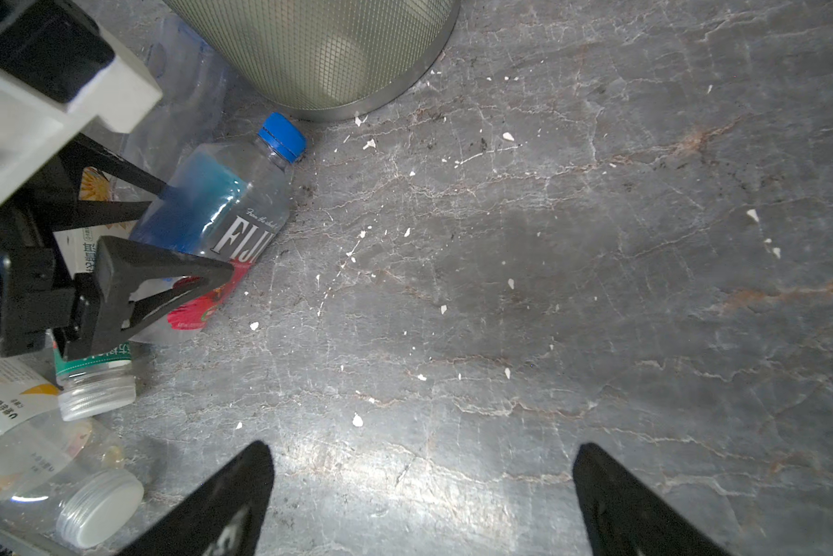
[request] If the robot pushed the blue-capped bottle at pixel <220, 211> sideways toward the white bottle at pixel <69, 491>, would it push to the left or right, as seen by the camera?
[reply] left
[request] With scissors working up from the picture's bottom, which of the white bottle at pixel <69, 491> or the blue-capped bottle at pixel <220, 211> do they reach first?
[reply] the white bottle
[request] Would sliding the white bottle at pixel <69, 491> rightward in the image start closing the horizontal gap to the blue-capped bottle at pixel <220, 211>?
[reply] yes
